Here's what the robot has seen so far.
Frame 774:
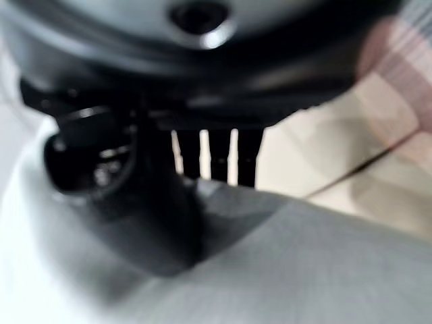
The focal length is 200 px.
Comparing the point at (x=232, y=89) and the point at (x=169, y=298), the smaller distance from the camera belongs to the point at (x=232, y=89).
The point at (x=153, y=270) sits 8.8 cm from the camera.
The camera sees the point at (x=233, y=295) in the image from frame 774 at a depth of 8.9 cm.
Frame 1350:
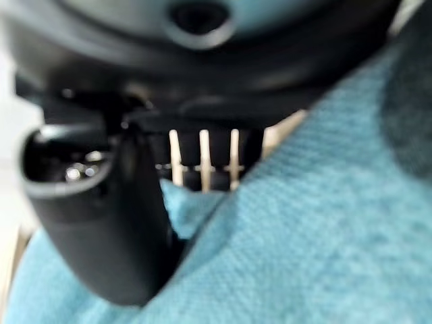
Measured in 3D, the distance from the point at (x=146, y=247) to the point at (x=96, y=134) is 4.4 cm.
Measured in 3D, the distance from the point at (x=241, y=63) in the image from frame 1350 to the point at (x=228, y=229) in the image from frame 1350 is 5.5 cm.
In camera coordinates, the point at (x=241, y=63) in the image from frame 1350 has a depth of 5.0 cm.
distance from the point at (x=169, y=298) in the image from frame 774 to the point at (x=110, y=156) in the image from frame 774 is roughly 6.9 cm
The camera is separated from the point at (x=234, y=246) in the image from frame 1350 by 7.1 cm.
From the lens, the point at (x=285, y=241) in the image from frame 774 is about 10.2 cm away.
